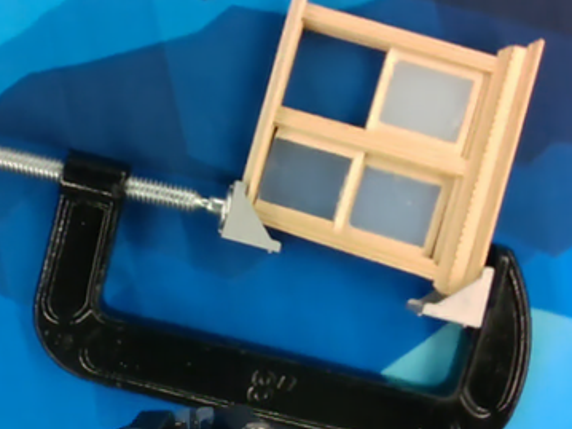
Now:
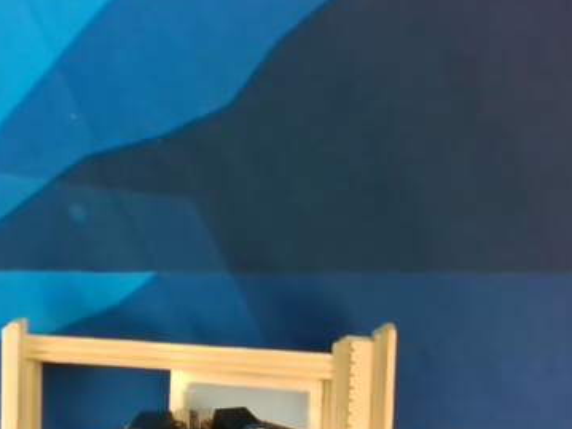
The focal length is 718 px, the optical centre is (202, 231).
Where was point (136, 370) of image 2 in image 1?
[365, 49]
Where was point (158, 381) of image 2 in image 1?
[372, 61]
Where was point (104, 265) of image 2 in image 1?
out of view
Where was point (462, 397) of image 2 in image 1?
[560, 114]
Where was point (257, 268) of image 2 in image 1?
[453, 2]
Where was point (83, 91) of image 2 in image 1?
out of view
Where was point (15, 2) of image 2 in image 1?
out of view
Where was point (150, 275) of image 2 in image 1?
out of view
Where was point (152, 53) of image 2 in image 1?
out of view
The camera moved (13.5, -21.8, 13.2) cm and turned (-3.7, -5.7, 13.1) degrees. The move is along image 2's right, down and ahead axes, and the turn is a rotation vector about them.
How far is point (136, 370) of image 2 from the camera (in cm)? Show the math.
Same point in image 1: (365, 49)
Lens distortion: small
Without the rotation = (365, 49) rotated by (3.7, 5.7, -13.1) degrees = (392, -49)
Disparity in y = -49 - 370 = -419 px
Pixels from centre = -49 - 231 = -280 px
Depth = (focal length × move down - pixels from centre × move ahead) / disparity = (718 × (-21.8) - (-280) × 13.2) / (-419) = (-15652.4 - (-3696)) / (-419) = -11956.4 / (-419) = 28.5 cm
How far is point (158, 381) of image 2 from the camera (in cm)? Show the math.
Same point in image 1: (372, 61)
Lens distortion: small
Without the rotation = (372, 61) rotated by (3.7, 5.7, -13.1) degrees = (402, -38)
Disparity in y = -38 - 381 = -419 px
Pixels from centre = -38 - 231 = -269 px
Depth = (focal length × move down - pixels from centre × move ahead) / disparity = (718 × (-21.8) - (-269) × 13.2) / (-419) = (-15652.4 - (-3550.8)) / (-419) = -12101.6 / (-419) = 28.9 cm
